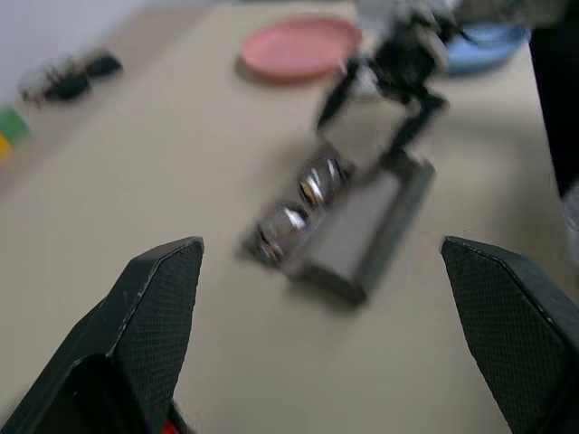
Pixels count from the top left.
**Question:** Give the depth of the open grey oblong case at 362,239 relative to the camera. (Unit: cm) Roughly is fine. Just the number.
**Answer:** 29

**Question:** 71 centimetres: is pixel 273,279 farther than that from the camera? (yes/no)
**Answer:** no

**Question:** Do you think pixel 152,333 or pixel 394,255 is closer to the camera?
**Answer:** pixel 152,333

**Question:** 3 centimetres: is pixel 115,406 farther than that from the camera? (yes/no)
**Answer:** yes

**Question:** Find the real distance, not the image one, between pixel 137,405 and the open grey oblong case at 362,239. (Unit: cm) Roughly is fine. Just the number.
**Answer:** 25

**Question:** Compute the depth of pixel 137,405 in camera coordinates. (Unit: cm) Roughly is fine. Just the number.
**Answer:** 6

**Question:** How far off is pixel 164,318 from pixel 272,221? (Unit: cm) Roughly is fine. Just the number.
**Answer:** 25

**Question:** distance from camera to pixel 164,318? (Unit: cm) Roughly is fine. Just the number.
**Answer:** 7

